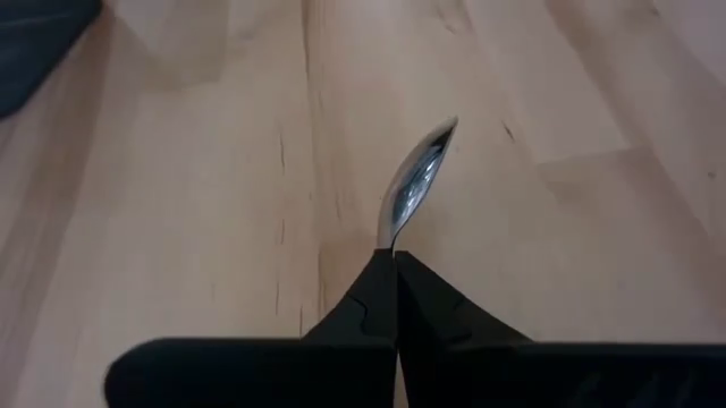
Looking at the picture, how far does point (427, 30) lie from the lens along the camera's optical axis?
19.7 cm

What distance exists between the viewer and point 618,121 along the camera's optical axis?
0.508 ft

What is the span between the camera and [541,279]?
0.127 metres

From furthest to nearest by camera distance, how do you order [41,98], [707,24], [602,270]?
[41,98]
[707,24]
[602,270]

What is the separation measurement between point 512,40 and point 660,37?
0.227 ft

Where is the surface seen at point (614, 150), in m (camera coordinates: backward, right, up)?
(-0.148, 0.102, 0.023)

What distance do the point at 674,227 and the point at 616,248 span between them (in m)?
0.023

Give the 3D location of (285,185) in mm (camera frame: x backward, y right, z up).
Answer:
(-157, -34, 9)

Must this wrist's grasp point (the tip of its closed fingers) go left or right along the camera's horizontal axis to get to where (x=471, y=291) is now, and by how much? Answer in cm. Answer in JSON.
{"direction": "right", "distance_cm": 2.7}

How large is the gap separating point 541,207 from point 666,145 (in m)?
0.061

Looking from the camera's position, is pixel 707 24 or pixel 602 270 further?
pixel 707 24

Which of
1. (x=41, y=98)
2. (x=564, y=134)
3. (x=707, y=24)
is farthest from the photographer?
(x=41, y=98)

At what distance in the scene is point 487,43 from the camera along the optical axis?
18.7cm

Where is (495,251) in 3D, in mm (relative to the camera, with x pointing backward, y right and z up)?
(-133, 47, -16)

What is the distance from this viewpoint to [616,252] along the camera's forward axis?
128mm

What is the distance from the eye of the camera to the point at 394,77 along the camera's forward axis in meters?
0.182

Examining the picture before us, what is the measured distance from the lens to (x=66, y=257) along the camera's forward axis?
151 mm

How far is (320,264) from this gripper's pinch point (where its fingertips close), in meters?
0.039

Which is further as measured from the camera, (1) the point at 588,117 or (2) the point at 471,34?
(2) the point at 471,34

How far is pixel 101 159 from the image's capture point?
176 mm

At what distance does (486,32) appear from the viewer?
0.191 metres

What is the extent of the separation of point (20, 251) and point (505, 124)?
216 millimetres

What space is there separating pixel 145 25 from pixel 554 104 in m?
0.241

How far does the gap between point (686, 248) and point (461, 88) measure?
4.25 inches

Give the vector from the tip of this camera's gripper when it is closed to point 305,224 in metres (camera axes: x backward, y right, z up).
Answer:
(-0.037, -0.034, 0.012)

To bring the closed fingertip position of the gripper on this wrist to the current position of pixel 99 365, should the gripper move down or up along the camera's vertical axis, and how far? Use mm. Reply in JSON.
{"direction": "down", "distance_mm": 37}

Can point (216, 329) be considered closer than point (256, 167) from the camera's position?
Yes
